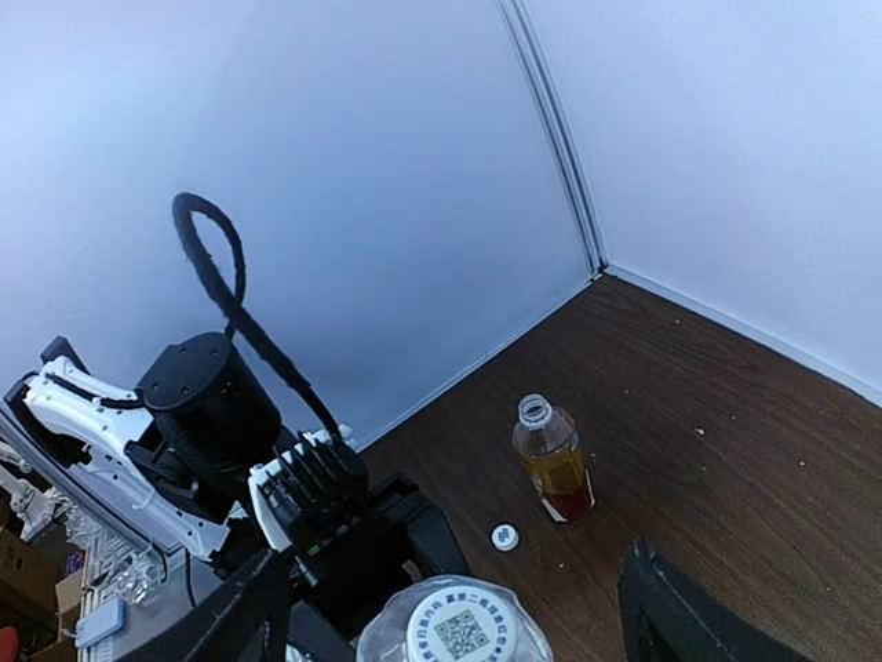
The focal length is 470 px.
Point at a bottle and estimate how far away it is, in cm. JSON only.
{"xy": [546, 437], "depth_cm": 43.0}
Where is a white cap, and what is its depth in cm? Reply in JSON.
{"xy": [463, 624], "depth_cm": 10.5}
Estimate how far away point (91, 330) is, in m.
0.519
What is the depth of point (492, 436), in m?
0.655
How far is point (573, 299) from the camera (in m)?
0.818
